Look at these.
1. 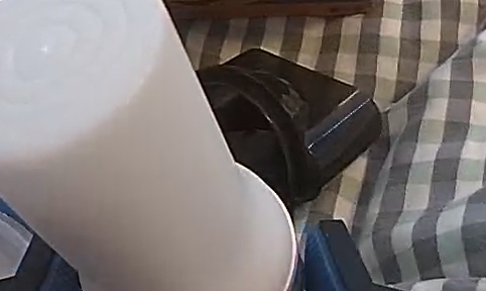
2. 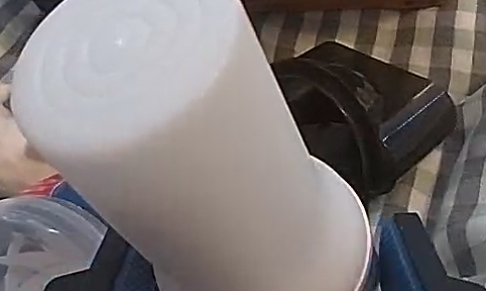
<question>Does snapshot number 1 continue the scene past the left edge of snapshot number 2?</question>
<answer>no</answer>
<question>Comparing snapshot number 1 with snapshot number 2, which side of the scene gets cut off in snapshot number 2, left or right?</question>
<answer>right</answer>
